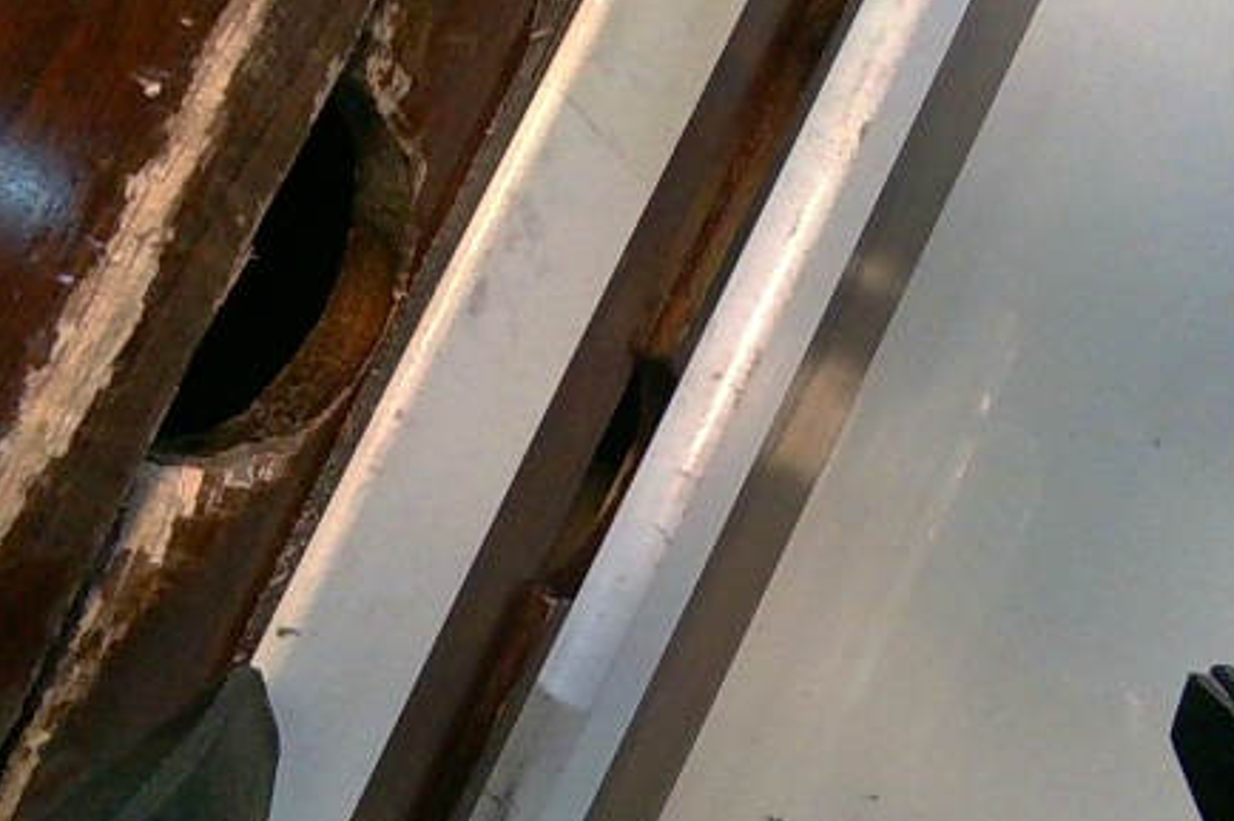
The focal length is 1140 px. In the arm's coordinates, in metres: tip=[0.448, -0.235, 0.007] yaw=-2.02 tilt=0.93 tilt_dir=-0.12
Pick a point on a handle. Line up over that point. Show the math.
Handle: at (783, 288)
Spot straight below the gripper: (955, 812)
Offset right in the picture ≈ 0.007 m (measured in the arm's xy plane; from this camera angle, the point appears left of the landing spot)
Offset up in the picture ≈ 0.042 m
Picture right, in the arm's axes = (cos(yaw), sin(yaw)) = (cos(-2.02), sin(-2.02)) = (-0.434, -0.901)
Picture up, in the arm's axes = (-sin(yaw), cos(yaw)) = (0.901, -0.434)
Move = offset right · picture right + offset up · picture up = 0.007 · (-0.434, -0.901) + 0.042 · (0.901, -0.434) = (0.035, -0.025) m
Target = tip + move = (0.448, -0.235) + (0.035, -0.025) = (0.483, -0.260) m
Distance to move = √(0.035² + (-0.025)²) = 0.043 m
Lined up already (within 0.02 m)? 0.043 ≥ 0.02, so no
